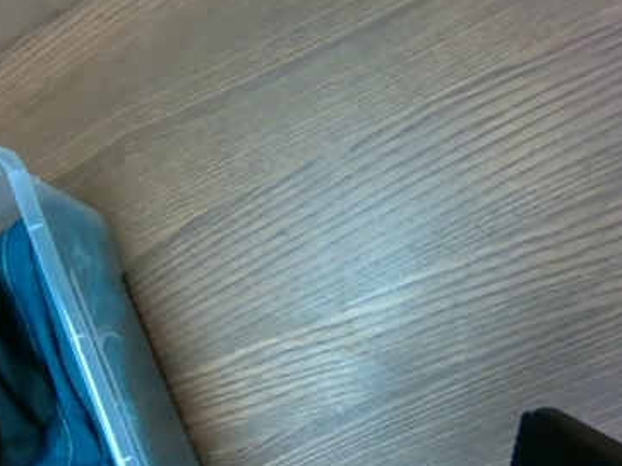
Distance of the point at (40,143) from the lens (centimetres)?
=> 51.8 cm
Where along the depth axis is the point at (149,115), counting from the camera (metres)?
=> 0.499 m
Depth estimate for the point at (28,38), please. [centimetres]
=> 53.7 cm
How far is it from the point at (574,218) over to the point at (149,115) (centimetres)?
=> 36.1 cm
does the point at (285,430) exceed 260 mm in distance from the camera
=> Yes
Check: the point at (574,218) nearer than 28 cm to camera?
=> No
